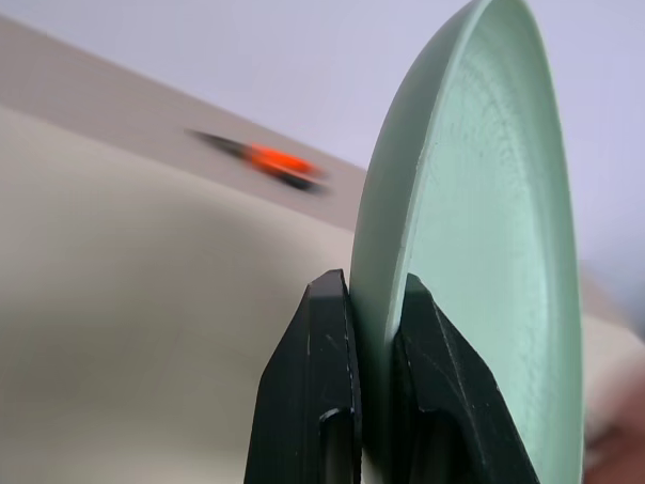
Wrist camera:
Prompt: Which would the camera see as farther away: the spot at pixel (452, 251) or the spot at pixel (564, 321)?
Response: the spot at pixel (564, 321)

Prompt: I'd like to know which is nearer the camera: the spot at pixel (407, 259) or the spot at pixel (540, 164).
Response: the spot at pixel (407, 259)

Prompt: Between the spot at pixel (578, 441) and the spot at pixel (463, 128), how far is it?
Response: 0.166m

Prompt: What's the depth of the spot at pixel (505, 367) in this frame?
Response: 0.188m

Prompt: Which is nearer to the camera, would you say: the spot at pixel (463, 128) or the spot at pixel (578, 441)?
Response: the spot at pixel (463, 128)

